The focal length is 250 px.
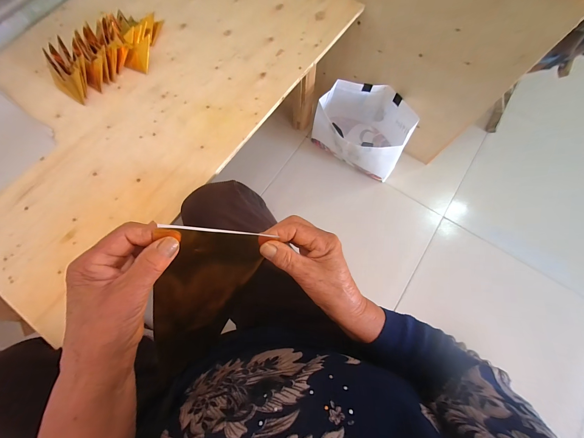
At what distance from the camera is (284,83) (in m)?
0.58

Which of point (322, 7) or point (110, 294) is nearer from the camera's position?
point (110, 294)

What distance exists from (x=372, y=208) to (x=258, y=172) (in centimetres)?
46.5

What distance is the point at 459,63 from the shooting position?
0.65 metres

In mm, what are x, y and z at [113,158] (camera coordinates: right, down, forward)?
(-373, -127, 518)

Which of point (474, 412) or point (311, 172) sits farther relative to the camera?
point (311, 172)

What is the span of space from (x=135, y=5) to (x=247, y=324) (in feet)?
2.77

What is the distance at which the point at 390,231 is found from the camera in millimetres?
940

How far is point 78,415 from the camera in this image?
0.19m

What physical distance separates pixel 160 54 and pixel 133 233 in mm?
592

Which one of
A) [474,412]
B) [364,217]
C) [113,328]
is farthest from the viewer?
[364,217]

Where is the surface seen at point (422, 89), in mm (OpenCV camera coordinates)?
(405, -401, 768)

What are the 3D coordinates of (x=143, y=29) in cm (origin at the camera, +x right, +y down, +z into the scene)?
(-35.1, -44.6, 58.4)

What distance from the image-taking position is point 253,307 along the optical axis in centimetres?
45.5

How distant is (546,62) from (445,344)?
101.0 cm

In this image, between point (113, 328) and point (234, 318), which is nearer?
point (113, 328)

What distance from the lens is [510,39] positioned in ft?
1.79

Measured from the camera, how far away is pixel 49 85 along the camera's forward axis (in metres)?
0.57

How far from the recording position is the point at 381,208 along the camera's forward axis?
0.96 m

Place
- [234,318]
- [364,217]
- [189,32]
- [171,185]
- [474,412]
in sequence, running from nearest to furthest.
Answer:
[474,412]
[234,318]
[171,185]
[189,32]
[364,217]

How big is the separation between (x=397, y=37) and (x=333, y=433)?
882 mm

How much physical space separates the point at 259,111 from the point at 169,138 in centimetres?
20.2

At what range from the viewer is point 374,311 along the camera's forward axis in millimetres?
274
